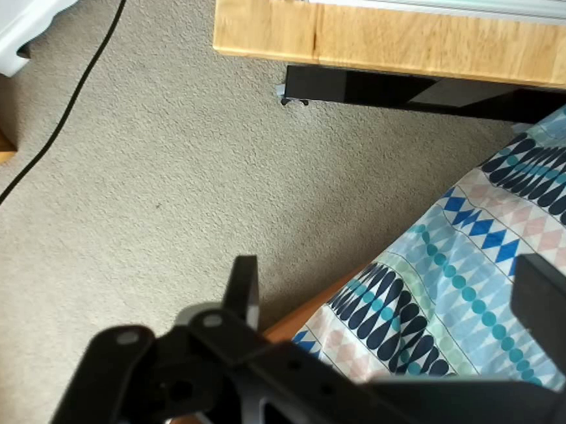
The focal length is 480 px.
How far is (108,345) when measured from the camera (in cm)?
10.6

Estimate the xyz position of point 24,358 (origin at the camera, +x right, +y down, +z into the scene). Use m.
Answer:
(-0.731, 0.416, 1.377)

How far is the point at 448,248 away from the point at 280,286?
0.669 meters

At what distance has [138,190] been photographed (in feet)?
4.110

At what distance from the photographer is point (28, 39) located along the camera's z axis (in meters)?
1.159

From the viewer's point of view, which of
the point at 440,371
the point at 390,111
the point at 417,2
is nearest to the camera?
the point at 417,2

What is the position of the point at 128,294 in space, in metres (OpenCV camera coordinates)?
(-0.416, 0.223, 1.302)

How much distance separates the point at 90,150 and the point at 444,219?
0.947 metres

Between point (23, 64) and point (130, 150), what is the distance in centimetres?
34.0

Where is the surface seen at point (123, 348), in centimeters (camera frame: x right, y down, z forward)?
(-3.4, 3.0, 10.5)

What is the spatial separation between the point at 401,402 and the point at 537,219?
589 mm

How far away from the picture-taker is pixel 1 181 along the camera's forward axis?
4.254 ft

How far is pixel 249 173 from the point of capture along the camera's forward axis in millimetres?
1213

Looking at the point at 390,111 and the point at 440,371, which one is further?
the point at 390,111

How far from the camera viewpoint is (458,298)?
588 millimetres

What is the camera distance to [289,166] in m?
1.199

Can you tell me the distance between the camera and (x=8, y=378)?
139.5 cm

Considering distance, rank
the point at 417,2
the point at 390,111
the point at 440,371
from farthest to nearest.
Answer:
the point at 390,111, the point at 440,371, the point at 417,2

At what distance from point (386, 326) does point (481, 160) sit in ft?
2.306

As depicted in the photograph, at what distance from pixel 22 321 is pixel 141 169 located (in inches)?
22.12

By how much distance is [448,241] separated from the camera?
0.642 meters

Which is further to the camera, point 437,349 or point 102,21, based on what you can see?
point 102,21

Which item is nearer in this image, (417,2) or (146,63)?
(417,2)
